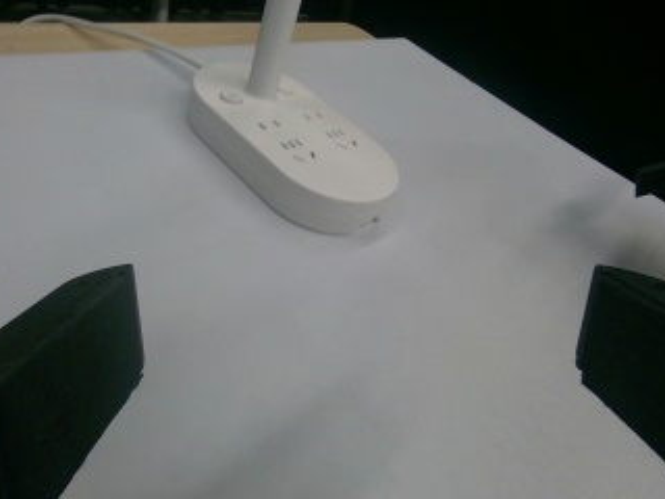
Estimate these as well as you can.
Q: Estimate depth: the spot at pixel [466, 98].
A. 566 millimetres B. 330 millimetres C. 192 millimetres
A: A
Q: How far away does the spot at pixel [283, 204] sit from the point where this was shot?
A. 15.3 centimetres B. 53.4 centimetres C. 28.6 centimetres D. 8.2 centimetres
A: C
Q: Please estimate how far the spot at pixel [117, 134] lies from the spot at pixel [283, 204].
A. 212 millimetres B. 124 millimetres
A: B
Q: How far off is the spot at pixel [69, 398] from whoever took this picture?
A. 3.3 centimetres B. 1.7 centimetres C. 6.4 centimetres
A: C
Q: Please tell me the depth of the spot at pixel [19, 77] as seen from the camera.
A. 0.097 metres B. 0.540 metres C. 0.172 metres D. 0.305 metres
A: D
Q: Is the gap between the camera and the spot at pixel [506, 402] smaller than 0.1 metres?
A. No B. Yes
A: A
